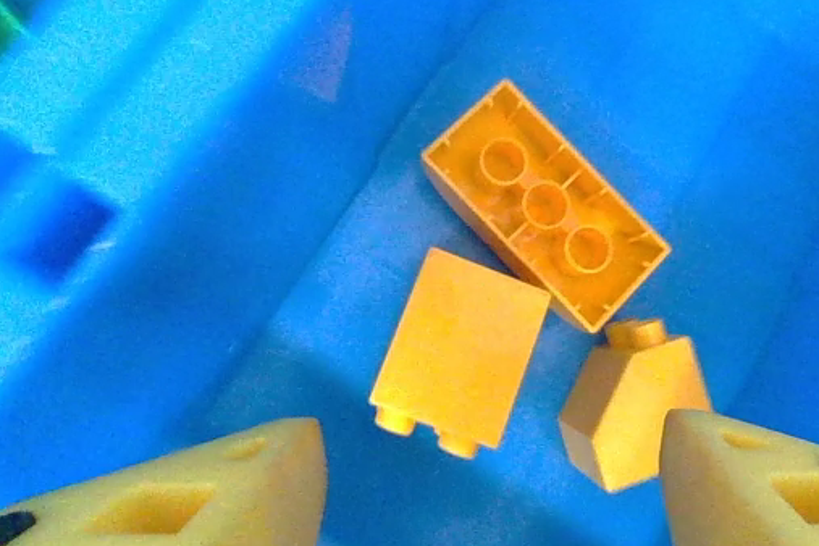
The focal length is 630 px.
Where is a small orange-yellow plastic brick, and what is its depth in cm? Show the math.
Location: (457, 357)
Edge pixels: (432, 425), (490, 271)
Apparent size = √((490 − 432)² + (425 − 271)²) = 165 px
Actual size ≈ 3.7 cm
Distance = focal length × actual size / apparent size = 630 × 3.7 / 165 = 14.1 cm
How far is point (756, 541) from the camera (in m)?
0.063
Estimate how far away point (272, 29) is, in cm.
7.4
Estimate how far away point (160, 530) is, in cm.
7.3
